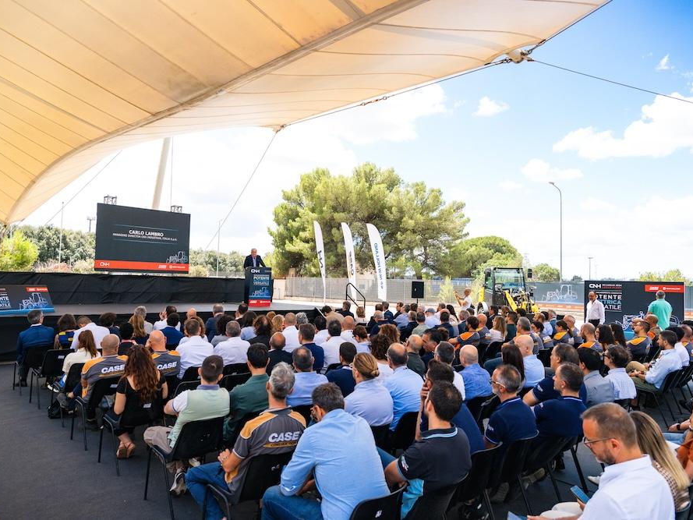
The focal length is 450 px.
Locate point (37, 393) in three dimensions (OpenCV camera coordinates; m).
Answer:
(-4.18, 1.80, 6.00)

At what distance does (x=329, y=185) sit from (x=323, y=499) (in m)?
31.7

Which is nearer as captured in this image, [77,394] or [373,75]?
[77,394]

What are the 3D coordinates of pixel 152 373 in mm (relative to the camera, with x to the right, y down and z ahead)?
(-1597, 937, 3658)

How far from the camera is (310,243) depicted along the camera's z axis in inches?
1299

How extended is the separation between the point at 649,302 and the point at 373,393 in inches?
472

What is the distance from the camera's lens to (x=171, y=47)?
272 inches

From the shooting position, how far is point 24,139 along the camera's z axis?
1209 centimetres

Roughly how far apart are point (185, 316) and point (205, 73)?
189 inches

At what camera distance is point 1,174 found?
640 inches

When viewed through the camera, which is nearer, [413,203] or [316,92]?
[316,92]

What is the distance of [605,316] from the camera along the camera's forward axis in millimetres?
12678

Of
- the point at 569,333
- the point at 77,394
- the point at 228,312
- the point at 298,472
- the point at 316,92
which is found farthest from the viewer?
the point at 228,312

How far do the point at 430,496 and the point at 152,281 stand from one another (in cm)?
1191

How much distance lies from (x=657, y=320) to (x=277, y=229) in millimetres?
29431

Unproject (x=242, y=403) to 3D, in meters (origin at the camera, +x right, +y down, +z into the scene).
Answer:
(-0.80, 1.10, 3.41)

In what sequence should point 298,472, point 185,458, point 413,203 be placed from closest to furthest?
point 298,472, point 185,458, point 413,203

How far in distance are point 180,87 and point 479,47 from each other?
5348mm

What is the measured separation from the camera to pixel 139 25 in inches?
248

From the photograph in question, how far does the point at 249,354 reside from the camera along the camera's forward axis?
3.44 metres

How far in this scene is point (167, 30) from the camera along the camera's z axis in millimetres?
6410

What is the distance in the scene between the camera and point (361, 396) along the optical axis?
10.2 ft

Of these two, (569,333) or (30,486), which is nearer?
(30,486)
